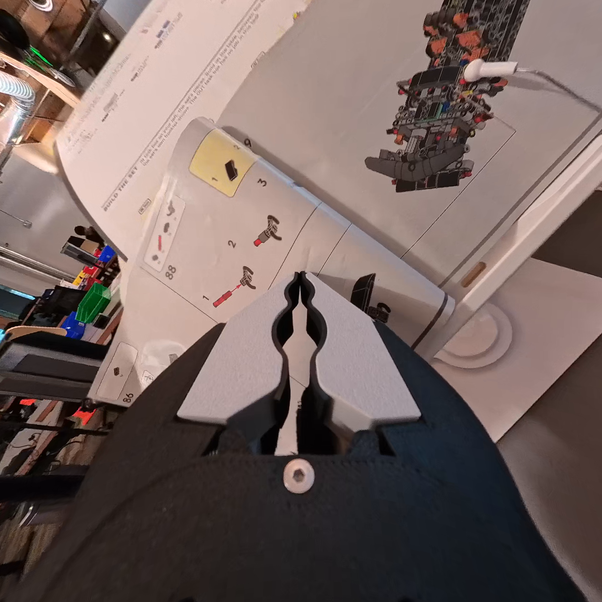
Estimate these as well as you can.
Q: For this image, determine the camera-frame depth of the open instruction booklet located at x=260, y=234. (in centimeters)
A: about 15 centimeters
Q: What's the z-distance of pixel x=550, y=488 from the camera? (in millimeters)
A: about 211 millimeters
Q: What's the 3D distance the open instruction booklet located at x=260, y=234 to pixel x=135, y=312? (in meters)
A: about 0.12 meters
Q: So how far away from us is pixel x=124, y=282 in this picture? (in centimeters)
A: about 19 centimeters
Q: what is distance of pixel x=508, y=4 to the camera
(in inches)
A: about 6 inches
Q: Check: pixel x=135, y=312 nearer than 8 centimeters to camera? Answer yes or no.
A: no
